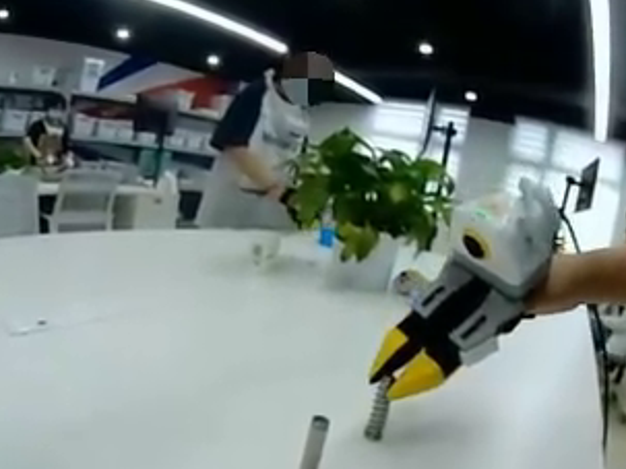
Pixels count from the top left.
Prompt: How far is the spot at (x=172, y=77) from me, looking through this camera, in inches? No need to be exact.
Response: Around 207 in

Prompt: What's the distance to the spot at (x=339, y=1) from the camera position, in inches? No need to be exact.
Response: Around 151 in

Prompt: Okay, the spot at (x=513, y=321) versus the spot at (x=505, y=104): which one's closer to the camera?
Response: The spot at (x=513, y=321)

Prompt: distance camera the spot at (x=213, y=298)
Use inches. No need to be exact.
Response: Around 26 in

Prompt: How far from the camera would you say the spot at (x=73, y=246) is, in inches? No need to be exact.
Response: Around 35 in

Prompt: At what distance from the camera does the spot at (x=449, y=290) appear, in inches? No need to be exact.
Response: Around 14 in

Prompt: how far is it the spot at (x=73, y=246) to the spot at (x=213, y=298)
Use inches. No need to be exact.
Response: Around 18 in

